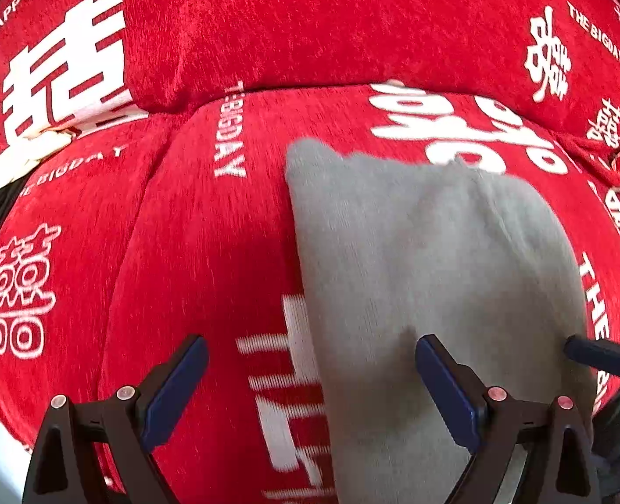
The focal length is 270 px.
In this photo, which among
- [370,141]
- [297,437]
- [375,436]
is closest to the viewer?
[375,436]

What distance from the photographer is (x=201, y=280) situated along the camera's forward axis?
19.0 cm

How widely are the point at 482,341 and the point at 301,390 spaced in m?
0.111

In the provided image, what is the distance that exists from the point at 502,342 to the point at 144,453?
170mm

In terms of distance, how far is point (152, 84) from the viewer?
0.308 metres

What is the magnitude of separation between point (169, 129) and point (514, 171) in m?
0.500

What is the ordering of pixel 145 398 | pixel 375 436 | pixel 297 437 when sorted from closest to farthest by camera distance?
pixel 145 398 < pixel 375 436 < pixel 297 437

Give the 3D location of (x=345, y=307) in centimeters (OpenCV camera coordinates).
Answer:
(1.7, 2.7, 13.0)

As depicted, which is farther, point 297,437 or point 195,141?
point 195,141

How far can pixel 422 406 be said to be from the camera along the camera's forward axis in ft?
0.351

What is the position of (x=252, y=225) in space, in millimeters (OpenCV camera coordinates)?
(-45, -21, 210)

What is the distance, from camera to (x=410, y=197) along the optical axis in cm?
17.5

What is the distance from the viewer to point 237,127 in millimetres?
302

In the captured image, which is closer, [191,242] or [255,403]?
[255,403]

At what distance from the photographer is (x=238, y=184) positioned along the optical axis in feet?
0.782

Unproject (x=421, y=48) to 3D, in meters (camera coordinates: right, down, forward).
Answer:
(0.162, -0.299, 0.289)

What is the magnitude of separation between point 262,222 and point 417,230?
117 millimetres

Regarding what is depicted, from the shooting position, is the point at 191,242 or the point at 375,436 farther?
the point at 191,242

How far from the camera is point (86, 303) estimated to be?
0.635 ft

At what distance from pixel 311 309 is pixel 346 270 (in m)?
0.027

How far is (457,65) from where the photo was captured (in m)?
0.303

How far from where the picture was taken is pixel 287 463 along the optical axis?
0.445ft

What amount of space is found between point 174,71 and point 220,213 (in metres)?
0.283
